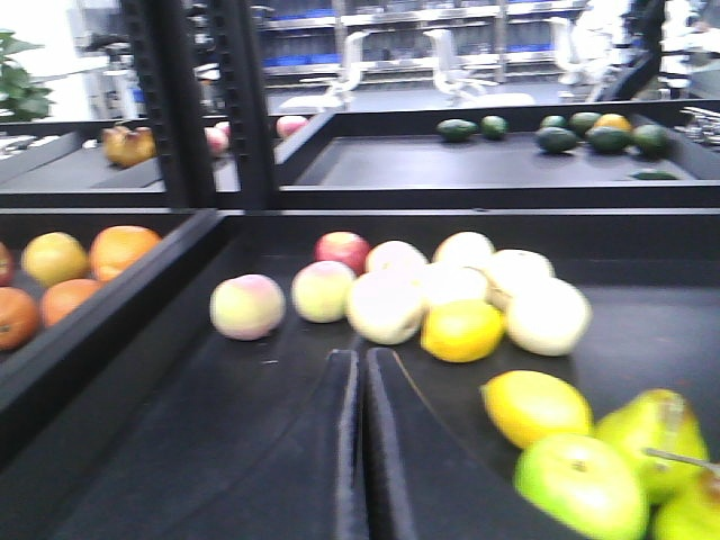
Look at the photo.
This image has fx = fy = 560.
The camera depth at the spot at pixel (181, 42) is 0.869 m.
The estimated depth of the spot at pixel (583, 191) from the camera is 0.876 m.
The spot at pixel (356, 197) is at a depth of 0.936 m.
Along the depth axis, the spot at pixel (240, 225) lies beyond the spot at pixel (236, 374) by 0.276 m.
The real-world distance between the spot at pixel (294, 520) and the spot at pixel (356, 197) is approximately 0.884 m.
